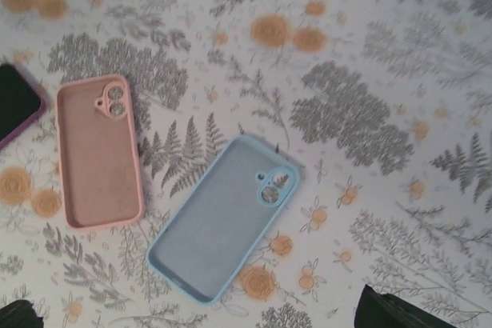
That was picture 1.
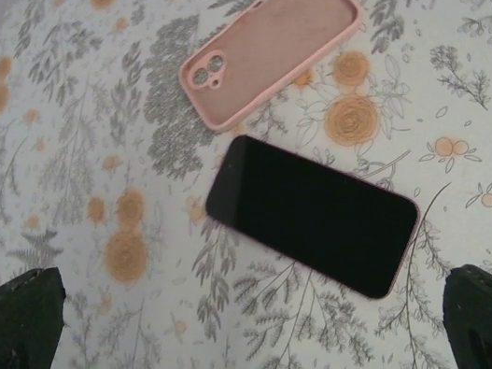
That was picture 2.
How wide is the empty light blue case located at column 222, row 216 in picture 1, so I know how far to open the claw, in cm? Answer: about 7.6 cm
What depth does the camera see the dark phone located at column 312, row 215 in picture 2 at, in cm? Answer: about 28.6 cm
